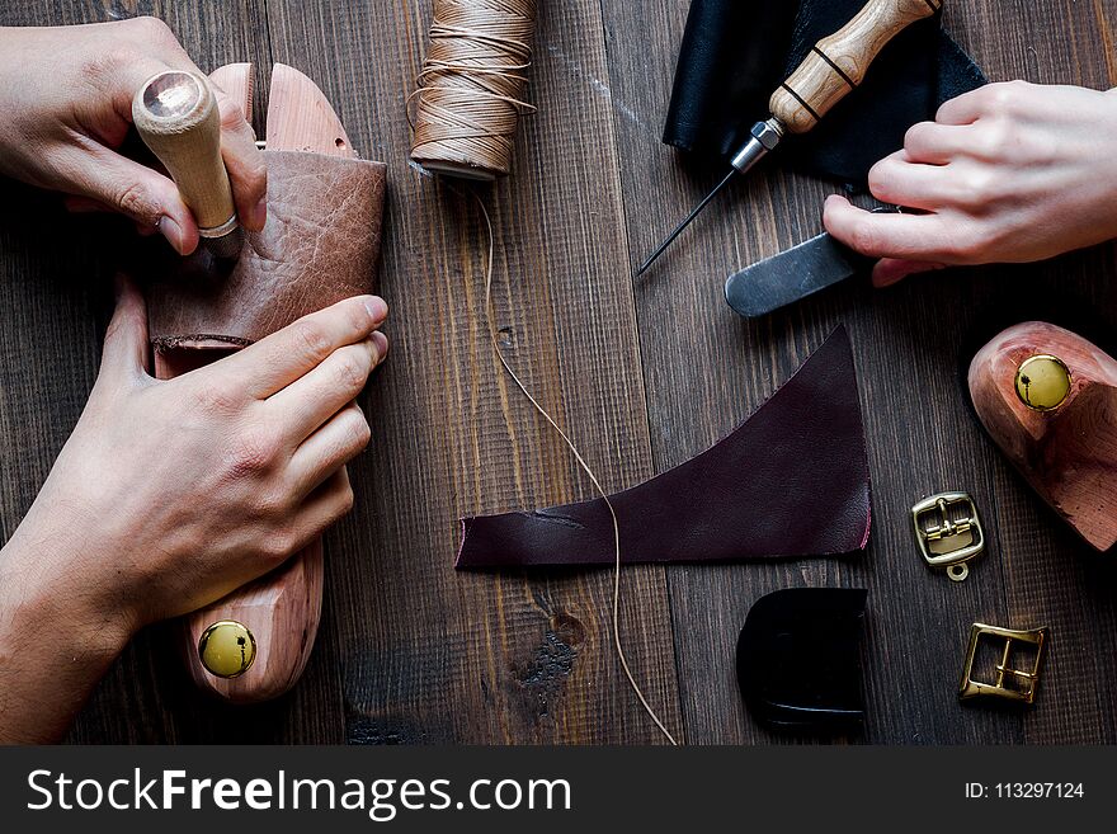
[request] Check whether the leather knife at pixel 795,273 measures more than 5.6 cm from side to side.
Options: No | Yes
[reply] No
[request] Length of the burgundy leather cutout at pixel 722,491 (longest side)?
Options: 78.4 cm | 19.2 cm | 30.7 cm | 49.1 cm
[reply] 19.2 cm
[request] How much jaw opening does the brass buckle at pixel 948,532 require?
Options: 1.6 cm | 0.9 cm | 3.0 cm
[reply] 3.0 cm
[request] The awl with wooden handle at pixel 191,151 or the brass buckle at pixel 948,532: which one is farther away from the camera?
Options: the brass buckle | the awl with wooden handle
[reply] the brass buckle
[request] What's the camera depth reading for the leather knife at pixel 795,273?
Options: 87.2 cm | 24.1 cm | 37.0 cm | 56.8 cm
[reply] 56.8 cm
